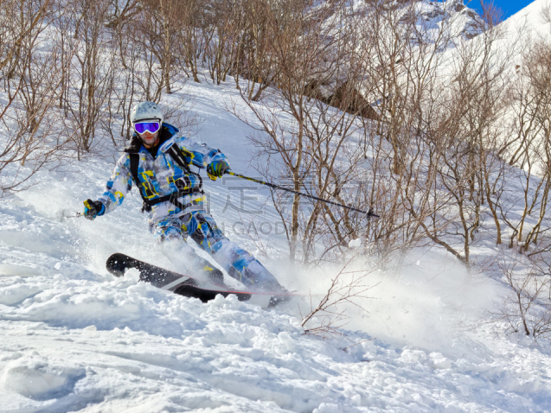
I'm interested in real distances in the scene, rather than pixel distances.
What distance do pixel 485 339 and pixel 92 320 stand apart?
16.8ft

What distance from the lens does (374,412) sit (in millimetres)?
2196

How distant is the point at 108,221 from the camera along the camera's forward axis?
6369 mm

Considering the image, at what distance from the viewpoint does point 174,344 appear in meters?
2.40

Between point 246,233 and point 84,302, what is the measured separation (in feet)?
18.5

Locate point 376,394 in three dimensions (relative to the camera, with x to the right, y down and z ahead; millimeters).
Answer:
(586, 1091, 2402)

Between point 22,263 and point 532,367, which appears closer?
point 22,263

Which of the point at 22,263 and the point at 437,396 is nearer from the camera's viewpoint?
the point at 437,396

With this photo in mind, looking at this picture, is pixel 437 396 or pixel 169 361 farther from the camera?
pixel 437 396

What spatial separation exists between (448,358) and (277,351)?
159 centimetres

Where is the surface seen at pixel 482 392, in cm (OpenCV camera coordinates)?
(146, 132, 295)

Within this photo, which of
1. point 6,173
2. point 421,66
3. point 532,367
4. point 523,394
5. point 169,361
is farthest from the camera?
point 421,66

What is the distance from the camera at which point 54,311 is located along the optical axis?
250 cm

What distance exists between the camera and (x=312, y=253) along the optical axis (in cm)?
656

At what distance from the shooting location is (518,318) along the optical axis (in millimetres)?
7016

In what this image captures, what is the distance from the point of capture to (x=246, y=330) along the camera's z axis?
9.12 ft

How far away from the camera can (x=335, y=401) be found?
7.21ft

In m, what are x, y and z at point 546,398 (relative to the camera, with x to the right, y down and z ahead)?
(2.06, 1.46, 3.17)

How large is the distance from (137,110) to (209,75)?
14918 millimetres

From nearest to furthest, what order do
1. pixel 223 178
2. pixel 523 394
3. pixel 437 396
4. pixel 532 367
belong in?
pixel 437 396
pixel 523 394
pixel 532 367
pixel 223 178

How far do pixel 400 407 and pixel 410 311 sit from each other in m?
2.33

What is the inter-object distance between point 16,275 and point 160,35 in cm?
1231

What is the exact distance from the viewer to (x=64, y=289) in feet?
9.08
